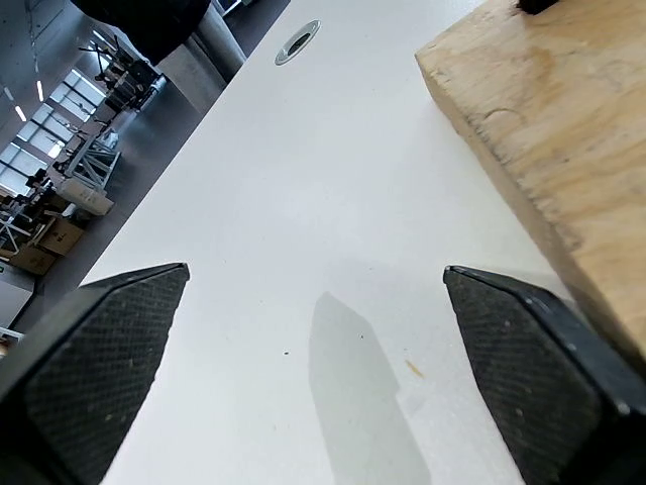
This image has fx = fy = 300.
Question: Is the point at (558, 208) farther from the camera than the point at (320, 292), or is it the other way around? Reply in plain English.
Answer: Checking the point at (558, 208) against the point at (320, 292), the farther from the camera turns out to be the point at (320, 292).

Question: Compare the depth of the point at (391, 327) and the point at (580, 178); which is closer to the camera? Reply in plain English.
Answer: Of the point at (391, 327) and the point at (580, 178), the shallower in depth is the point at (580, 178).

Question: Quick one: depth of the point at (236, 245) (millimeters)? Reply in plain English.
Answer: The point at (236, 245) appears at a camera distance of 184 millimeters.

